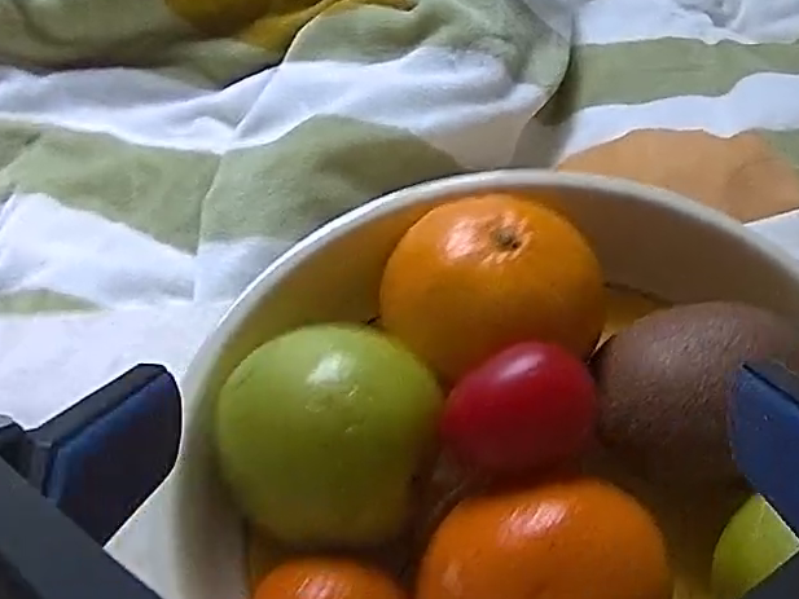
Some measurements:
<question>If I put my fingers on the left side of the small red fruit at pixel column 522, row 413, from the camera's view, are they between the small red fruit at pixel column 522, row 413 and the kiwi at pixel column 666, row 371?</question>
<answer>no</answer>
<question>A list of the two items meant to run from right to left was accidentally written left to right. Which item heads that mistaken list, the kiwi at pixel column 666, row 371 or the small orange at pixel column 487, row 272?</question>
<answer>the small orange</answer>
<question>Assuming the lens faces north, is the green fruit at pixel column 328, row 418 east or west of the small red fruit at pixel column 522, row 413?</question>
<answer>west</answer>
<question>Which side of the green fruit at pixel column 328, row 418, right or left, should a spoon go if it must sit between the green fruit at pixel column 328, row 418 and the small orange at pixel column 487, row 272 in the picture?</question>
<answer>right</answer>
